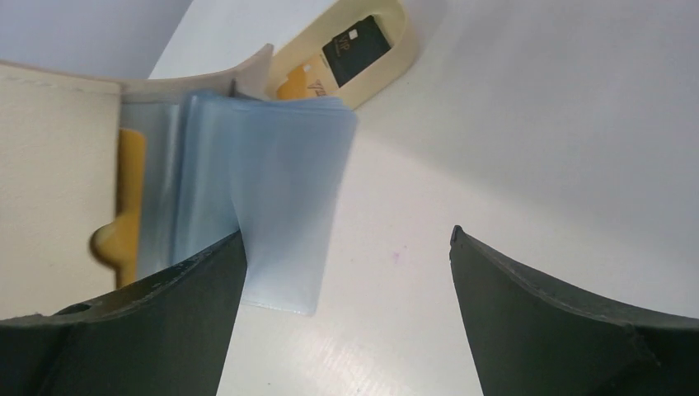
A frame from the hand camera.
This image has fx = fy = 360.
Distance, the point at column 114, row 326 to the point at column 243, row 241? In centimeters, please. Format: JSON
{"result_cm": 7.6}
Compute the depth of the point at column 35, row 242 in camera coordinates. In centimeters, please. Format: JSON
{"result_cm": 9.8}
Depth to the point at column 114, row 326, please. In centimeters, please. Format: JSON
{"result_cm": 6.4}
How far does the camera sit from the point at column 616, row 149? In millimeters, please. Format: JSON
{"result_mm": 262}
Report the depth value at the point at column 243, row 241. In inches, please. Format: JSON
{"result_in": 5.5}
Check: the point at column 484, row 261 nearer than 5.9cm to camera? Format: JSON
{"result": false}
